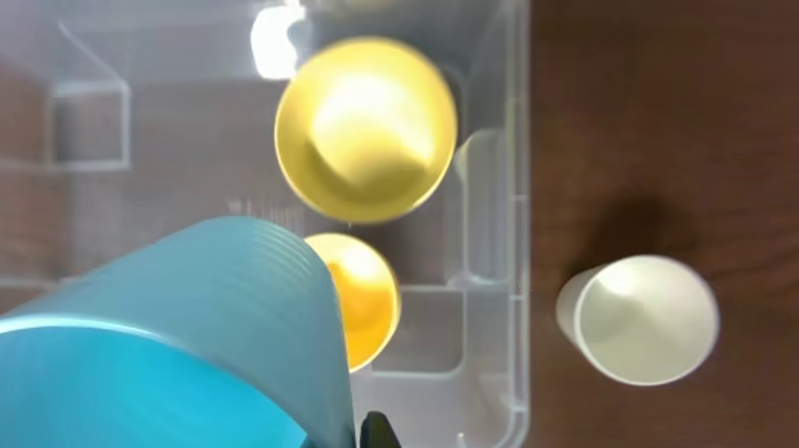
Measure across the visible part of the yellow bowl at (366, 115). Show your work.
True size ≈ 11.9 cm
Edge pixels: (275, 130), (456, 130)
Apparent size = 456 - 275 = 181 px
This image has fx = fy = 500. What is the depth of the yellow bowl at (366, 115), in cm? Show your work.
Distance from the camera = focal length * true size / apparent size = 500 * 11.9 / 181 = 32.9 cm
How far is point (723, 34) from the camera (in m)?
0.356
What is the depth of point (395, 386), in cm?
39.0
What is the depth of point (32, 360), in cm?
10.3
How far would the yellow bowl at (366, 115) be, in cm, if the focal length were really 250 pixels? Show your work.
Distance from the camera = focal length * true size / apparent size = 250 * 11.9 / 181 = 16.4 cm
